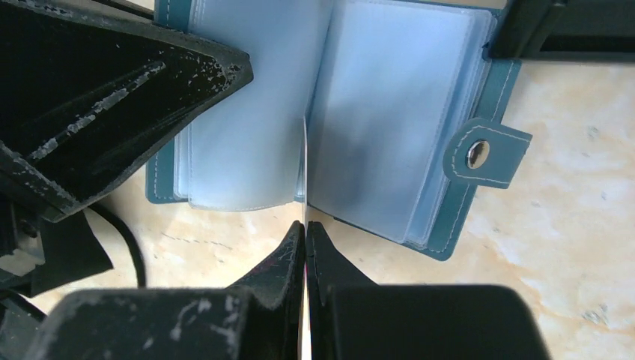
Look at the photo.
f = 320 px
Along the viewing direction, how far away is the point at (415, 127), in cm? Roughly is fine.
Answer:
13 cm
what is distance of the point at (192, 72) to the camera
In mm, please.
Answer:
111 mm
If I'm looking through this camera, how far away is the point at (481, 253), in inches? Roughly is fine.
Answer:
7 in
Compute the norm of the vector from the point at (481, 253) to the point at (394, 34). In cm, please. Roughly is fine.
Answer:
12 cm
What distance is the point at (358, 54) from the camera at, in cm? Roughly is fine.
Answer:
14 cm
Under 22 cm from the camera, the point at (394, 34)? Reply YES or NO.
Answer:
YES
